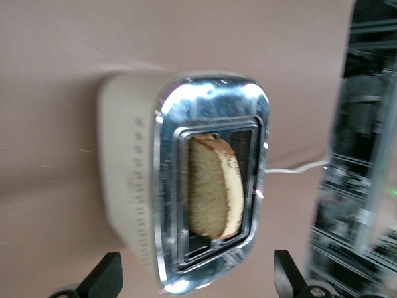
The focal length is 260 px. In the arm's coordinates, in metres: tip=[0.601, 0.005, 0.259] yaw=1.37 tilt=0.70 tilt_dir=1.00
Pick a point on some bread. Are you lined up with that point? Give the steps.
Bread: pixel (214, 187)
Going straight down, the gripper lands at: (89, 155)
Offset right in the image ≈ 0.062 m
Offset up in the image ≈ 0.006 m, after correcting for the viewing angle (in raw pixels, the point is below the landing spot)
Image right, in the arm's axes = (cos(yaw), sin(yaw)) = (cos(1.37), sin(1.37)) = (0.199, 0.980)
Image up, in the arm's axes = (-sin(yaw), cos(yaw)) = (-0.980, 0.199)
Move = offset right × image right + offset up × image up = 0.062 × (0.199, 0.980) + 0.006 × (-0.980, 0.199) = (0.006, 0.062) m
Goal = tip + move = (0.601, 0.005) + (0.006, 0.062) = (0.607, 0.067) m
Distance to move = √(0.006² + 0.062²) = 0.062 m
Lined up (within 0.02 m)? 0.062 ≥ 0.02, so no
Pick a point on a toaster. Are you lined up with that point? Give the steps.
Toaster: pixel (145, 199)
Going straight down, the gripper lands at: (89, 155)
Offset right in the image ≈ 0.012 m
Offset up in the image ≈ -0.008 m
Image right, in the arm's axes = (cos(yaw), sin(yaw)) = (cos(1.37), sin(1.37)) = (0.199, 0.980)
Image up, in the arm's axes = (-sin(yaw), cos(yaw)) = (-0.980, 0.199)
Move = offset right × image right + offset up × image up = 0.012 × (0.199, 0.980) + (-0.008) × (-0.980, 0.199) = (0.010, 0.010) m
Goal = tip + move = (0.601, 0.005) + (0.010, 0.010) = (0.611, 0.015) m
Distance to move = √(0.010² + 0.010²) = 0.014 m
Lined up (within 0.02 m)? 0.014 < 0.02, so yes
